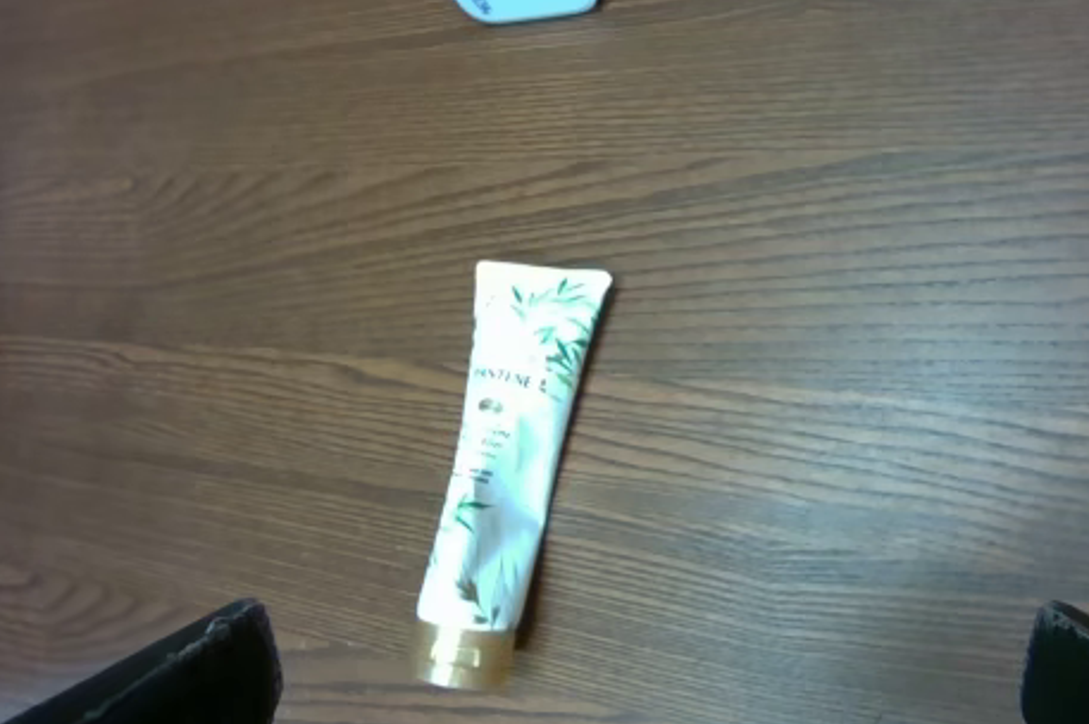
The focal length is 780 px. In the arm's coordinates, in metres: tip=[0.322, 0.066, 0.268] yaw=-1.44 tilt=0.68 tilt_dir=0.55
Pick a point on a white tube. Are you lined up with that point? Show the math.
White tube: at (539, 303)
Going straight down, the gripper lands at: (835, 542)
Offset right in the picture: about -0.144 m
Offset up in the picture: about 0.119 m
Picture right, in the arm's axes = (cos(yaw), sin(yaw)) = (cos(-1.44), sin(-1.44)) = (0.130, -0.991)
Picture up, in the arm's axes = (-sin(yaw), cos(yaw)) = (0.991, 0.130)
Move = offset right * picture right + offset up * picture up = -0.144 * (0.130, -0.991) + 0.119 * (0.991, 0.130) = (0.099, 0.158) m
Goal = tip + move = (0.322, 0.066) + (0.099, 0.158) = (0.421, 0.224) m
Distance to move = sqrt(0.099^2 + 0.158^2) = 0.186 m
Lined up (within 0.02 m)? 0.186 >= 0.02, so no
